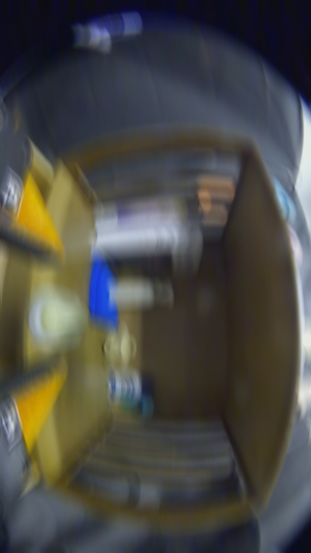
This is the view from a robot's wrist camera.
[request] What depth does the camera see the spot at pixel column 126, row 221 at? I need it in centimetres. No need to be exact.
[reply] About 43 centimetres
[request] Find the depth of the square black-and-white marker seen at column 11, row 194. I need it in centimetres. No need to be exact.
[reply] About 6 centimetres
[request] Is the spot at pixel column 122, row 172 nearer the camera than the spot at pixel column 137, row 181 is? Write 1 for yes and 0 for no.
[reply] 0
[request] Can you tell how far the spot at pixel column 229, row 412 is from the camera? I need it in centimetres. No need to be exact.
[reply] About 36 centimetres
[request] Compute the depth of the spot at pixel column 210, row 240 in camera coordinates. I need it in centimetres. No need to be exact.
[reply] About 56 centimetres
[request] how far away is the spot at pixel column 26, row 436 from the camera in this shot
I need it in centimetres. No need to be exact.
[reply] About 5 centimetres
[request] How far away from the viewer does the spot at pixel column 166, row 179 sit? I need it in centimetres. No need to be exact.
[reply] About 35 centimetres
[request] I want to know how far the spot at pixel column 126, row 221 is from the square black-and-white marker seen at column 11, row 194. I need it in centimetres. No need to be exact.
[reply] About 38 centimetres
